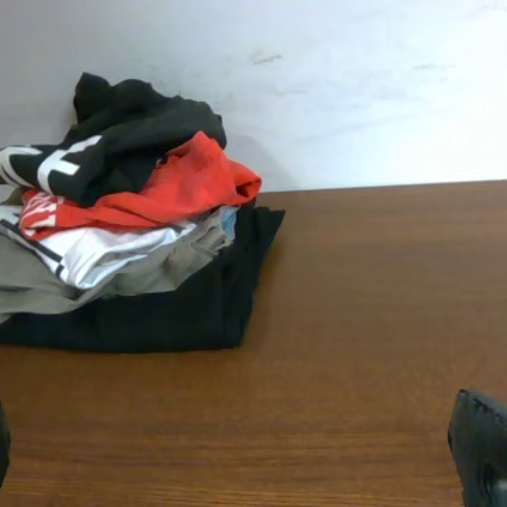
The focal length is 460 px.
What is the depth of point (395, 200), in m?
0.562
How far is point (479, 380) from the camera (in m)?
0.309
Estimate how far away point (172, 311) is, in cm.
36.3
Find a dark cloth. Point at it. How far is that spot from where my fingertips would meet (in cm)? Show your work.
Where the fingertips would meet: pixel (227, 416), depth: about 9.5 cm
Dark cloth: pixel (135, 121), depth: about 42.7 cm
Ahead = object depth - fingertip depth = 42.7 - 9.5 = 33.2 cm
Right of the fingertips: about -8.9 cm
Down from the fingertips: about -15.8 cm
Straight-line distance = sqrt(ahead^2 + right^2 + down^2) = sqrt(33.2^2 + (-8.9)^2 + (-15.8)^2) = 37.8 cm
